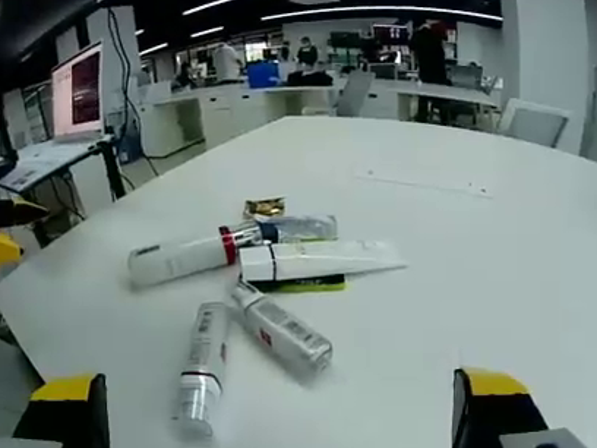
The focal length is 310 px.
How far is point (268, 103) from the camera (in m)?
2.615
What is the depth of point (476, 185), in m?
0.514
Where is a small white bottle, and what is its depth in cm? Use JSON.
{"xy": [297, 344], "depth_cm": 23.2}
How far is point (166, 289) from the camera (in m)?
0.353
